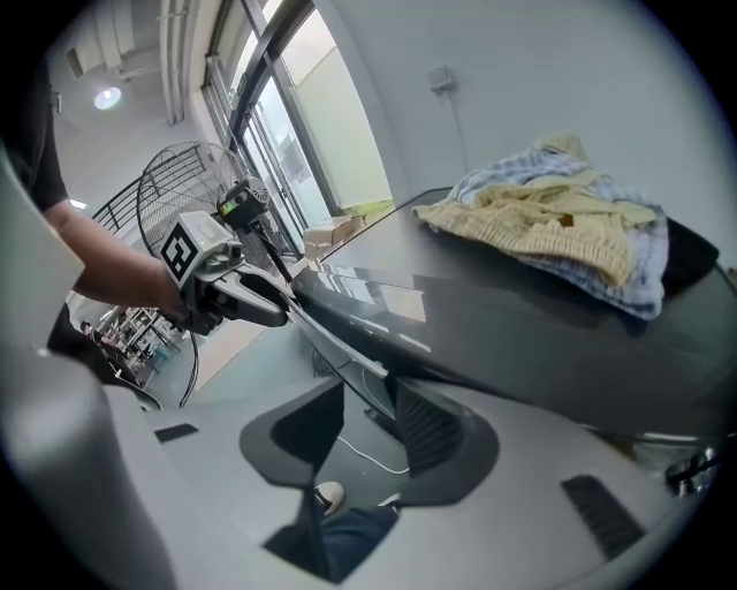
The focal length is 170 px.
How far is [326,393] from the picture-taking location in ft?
0.283

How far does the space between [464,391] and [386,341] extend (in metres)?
0.058

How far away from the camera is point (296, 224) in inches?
91.55

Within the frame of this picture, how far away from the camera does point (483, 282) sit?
11.3 cm

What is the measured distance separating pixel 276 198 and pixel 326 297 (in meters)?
2.750

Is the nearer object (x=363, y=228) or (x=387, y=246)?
(x=387, y=246)

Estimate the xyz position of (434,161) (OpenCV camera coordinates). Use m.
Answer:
(0.282, -0.545, 0.602)

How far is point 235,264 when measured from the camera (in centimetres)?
22.2

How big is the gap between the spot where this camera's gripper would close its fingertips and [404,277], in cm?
9.0

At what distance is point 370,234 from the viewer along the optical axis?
285 millimetres

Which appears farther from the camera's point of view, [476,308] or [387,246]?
[387,246]

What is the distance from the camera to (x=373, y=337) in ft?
0.397

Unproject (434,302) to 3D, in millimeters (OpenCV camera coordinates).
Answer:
(50, 8, 124)

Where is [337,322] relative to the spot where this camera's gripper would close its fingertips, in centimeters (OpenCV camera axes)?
(-1.8, -2.7, 3.9)

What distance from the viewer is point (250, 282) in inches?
9.28

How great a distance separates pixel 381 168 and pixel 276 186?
1.696 metres

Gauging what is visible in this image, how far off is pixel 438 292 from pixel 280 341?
169.5cm

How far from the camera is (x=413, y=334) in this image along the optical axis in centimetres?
10.4

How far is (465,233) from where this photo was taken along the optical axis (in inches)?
5.40

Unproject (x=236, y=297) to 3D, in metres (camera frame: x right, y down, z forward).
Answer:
(-0.157, 0.007, 0.180)

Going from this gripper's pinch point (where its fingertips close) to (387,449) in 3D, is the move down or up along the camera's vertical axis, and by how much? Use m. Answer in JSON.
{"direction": "down", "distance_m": 0.557}

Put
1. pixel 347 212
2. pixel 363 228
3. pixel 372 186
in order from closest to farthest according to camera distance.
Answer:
1. pixel 363 228
2. pixel 372 186
3. pixel 347 212

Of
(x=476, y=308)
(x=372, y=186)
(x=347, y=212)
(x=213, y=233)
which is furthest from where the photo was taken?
(x=347, y=212)

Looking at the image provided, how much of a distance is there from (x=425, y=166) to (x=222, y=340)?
8.934ft

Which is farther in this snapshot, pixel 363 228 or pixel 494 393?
pixel 363 228

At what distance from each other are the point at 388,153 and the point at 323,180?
1.061 m

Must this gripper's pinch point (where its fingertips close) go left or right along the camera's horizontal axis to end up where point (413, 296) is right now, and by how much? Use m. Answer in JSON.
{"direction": "right", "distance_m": 0.044}
